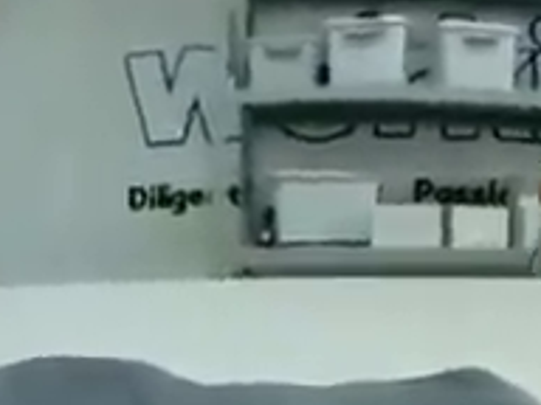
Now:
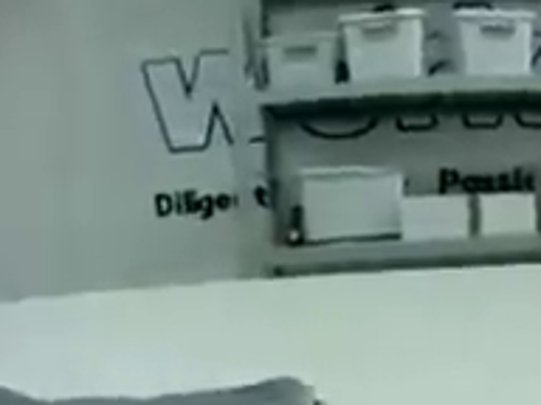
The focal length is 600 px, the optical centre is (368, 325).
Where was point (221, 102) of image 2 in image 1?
[201, 98]
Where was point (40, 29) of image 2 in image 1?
[28, 14]
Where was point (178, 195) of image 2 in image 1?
[153, 189]
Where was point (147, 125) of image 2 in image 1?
[127, 117]
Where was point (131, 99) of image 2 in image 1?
[111, 90]
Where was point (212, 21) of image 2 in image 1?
[198, 16]
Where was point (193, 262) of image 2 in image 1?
[163, 258]
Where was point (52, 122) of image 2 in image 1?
[32, 108]
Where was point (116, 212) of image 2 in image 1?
[90, 202]
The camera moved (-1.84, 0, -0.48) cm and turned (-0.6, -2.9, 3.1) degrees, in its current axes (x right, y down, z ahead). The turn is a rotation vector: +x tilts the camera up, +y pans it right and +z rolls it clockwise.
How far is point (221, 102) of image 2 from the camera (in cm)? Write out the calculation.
Same point in image 1: (201, 98)
Lens distortion: too large to triangulate
Depth by eye ≈ 253.8 cm
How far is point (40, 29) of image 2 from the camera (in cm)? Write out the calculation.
Same point in image 1: (28, 14)
Lens distortion: too large to triangulate
Depth by eye ≈ 233.8 cm
